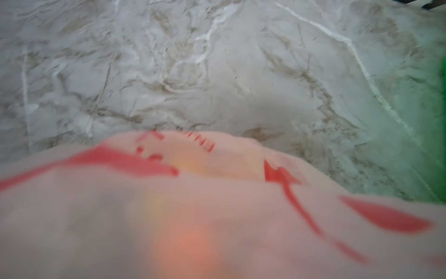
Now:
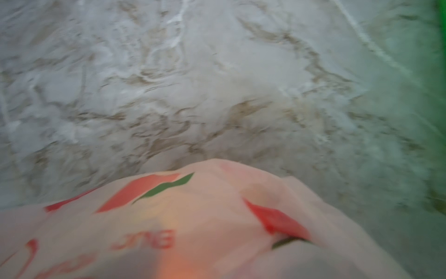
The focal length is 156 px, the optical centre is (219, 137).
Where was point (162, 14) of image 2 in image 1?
[191, 30]
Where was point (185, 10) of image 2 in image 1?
[214, 31]
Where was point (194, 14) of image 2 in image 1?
[222, 36]
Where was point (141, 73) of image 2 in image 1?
[164, 82]
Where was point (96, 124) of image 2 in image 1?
[113, 122]
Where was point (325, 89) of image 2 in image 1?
[333, 131]
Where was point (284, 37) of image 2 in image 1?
[302, 75]
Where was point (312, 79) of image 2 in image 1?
[323, 119]
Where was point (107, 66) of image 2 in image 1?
[132, 68]
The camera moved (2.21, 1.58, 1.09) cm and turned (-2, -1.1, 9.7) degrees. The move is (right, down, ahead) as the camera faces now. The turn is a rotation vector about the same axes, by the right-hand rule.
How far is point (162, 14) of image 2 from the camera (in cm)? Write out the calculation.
Match in image 1: (191, 30)
Lens distortion: small, but non-square pixels can throw off triangulation
Depth: about 26.7 cm
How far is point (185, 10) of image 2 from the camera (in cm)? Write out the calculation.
Match in image 1: (214, 31)
Lens distortion: small, but non-square pixels can throw off triangulation
Depth: about 26.3 cm
